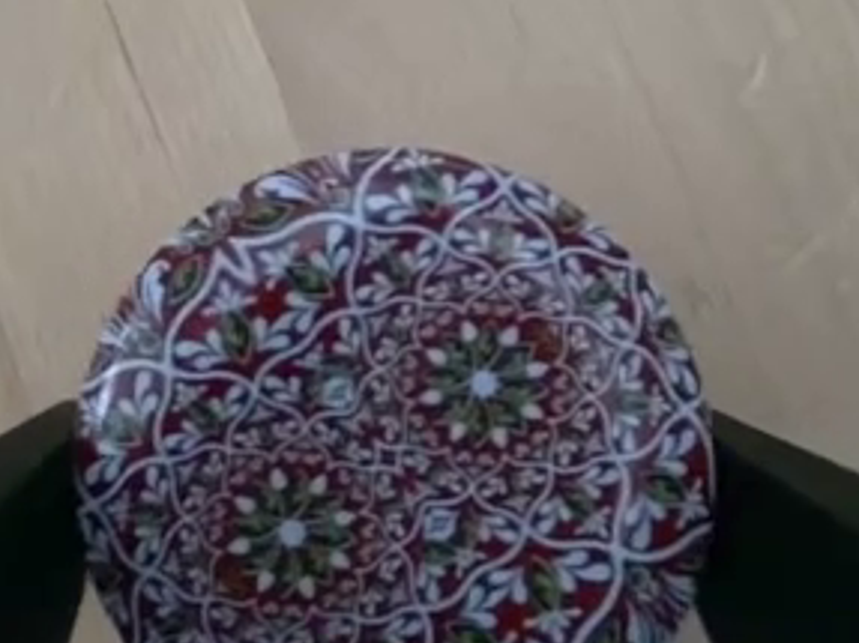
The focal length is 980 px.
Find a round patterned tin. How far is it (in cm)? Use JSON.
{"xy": [393, 471], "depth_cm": 9.1}
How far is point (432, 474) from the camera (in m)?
0.09
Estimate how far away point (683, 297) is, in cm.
13.0
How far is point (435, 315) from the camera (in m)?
0.09
